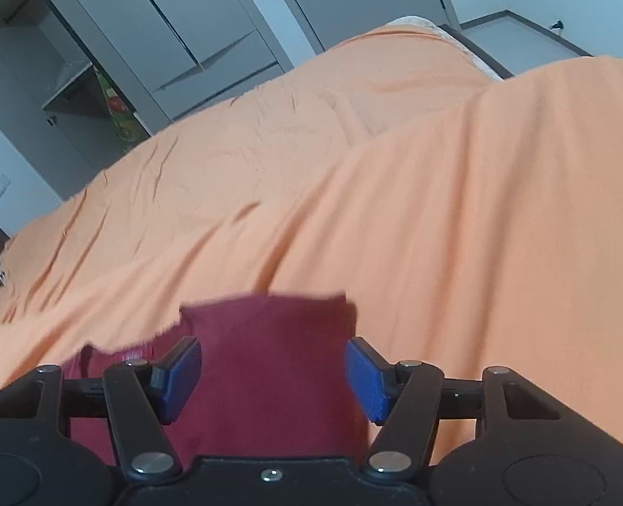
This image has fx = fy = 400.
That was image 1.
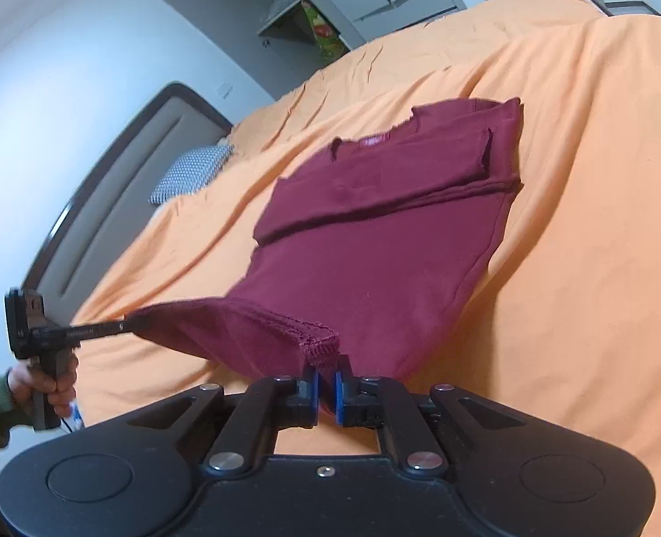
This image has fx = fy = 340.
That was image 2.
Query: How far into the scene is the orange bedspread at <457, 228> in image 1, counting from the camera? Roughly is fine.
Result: 28 cm
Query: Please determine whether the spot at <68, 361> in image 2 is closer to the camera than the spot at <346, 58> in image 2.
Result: yes
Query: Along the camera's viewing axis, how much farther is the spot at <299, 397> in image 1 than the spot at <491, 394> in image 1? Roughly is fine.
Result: 18 cm
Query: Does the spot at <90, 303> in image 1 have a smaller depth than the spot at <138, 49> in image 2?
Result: yes
